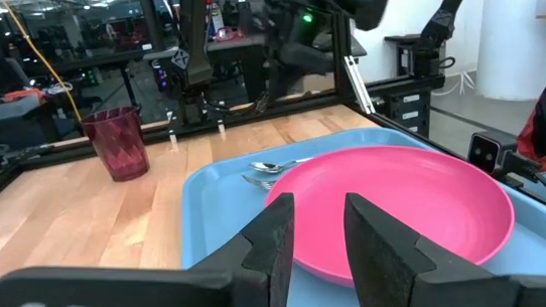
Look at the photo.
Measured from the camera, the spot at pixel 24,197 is 58.4 centimeters away.
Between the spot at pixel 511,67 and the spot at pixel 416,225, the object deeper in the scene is the spot at pixel 511,67.
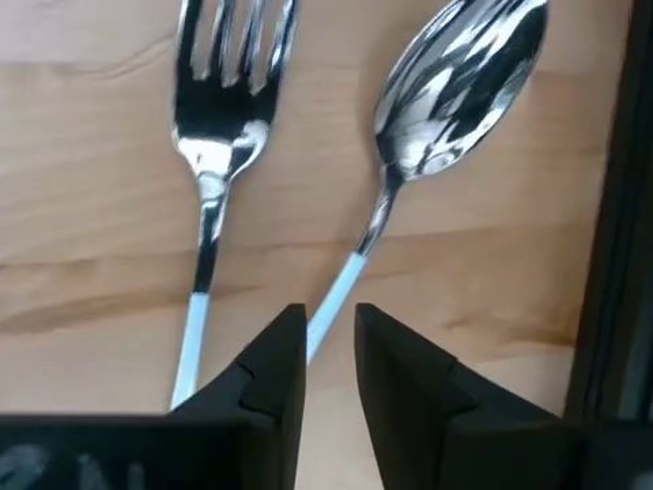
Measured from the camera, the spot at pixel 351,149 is 11.9 centimeters away.
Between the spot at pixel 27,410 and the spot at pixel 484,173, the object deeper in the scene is the spot at pixel 484,173.
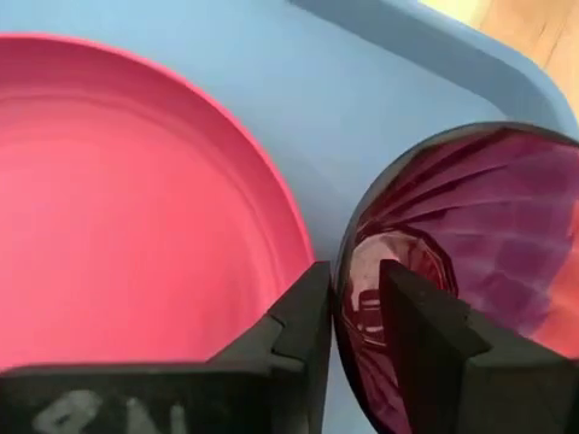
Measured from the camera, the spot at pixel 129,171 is 19.7 centimeters away.
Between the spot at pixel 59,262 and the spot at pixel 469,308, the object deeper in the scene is the spot at pixel 59,262.
